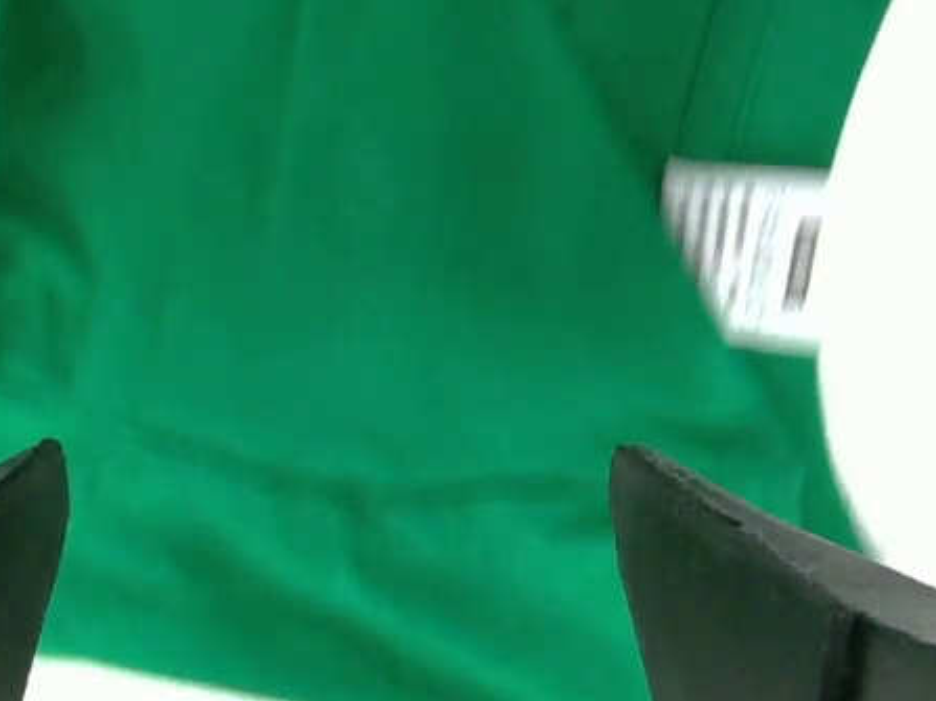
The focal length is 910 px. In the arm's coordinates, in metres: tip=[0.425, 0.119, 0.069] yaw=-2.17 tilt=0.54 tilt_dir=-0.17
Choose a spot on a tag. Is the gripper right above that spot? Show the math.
Tag: at (744, 250)
Going straight down, the gripper lands at: (396, 349)
Offset right in the picture ≈ 0.066 m
Offset up in the picture ≈ 0.027 m
Picture right, in the arm's axes = (cos(yaw), sin(yaw)) = (cos(-2.17), sin(-2.17)) = (-0.564, -0.826)
Picture up, in the arm's axes = (-sin(yaw), cos(yaw)) = (0.826, -0.564)
Move = offset right × picture right + offset up × picture up = 0.066 × (-0.564, -0.826) + 0.027 × (0.826, -0.564) = (-0.015, -0.070) m
Target = tip + move = (0.425, 0.119) + (-0.015, -0.070) = (0.410, 0.049) m
Distance to move = √((-0.015)² + (-0.070)²) = 0.072 m
Lined up (within 0.02 m)? 0.072 ≥ 0.02, so no
